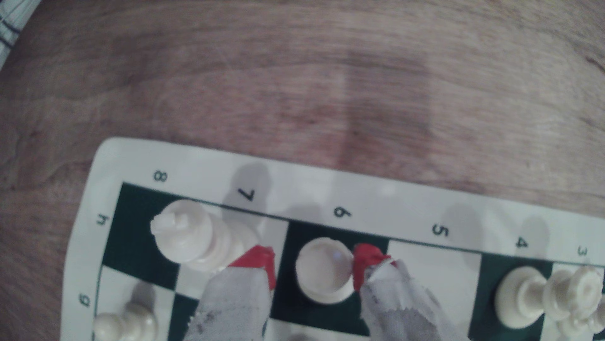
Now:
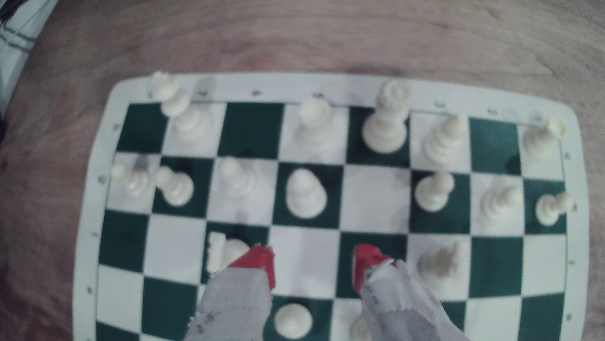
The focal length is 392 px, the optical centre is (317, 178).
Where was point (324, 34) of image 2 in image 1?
[452, 114]
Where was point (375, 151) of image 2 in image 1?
[506, 325]
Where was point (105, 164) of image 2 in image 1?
[87, 277]
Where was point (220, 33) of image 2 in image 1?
[280, 80]
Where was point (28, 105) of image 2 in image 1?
out of view
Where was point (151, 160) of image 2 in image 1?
[157, 294]
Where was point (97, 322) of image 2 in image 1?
out of view
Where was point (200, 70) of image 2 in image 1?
[244, 147]
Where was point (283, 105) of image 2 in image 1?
[385, 242]
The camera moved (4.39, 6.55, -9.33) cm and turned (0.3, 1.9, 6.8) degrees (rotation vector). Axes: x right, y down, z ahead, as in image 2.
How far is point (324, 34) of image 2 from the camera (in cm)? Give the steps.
Match in image 1: (452, 114)
Lens distortion: too large to triangulate
Depth ≈ 24.9 cm
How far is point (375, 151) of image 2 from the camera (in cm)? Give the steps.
Match in image 1: (506, 325)
Lens distortion: too large to triangulate
Depth ≈ 22.2 cm
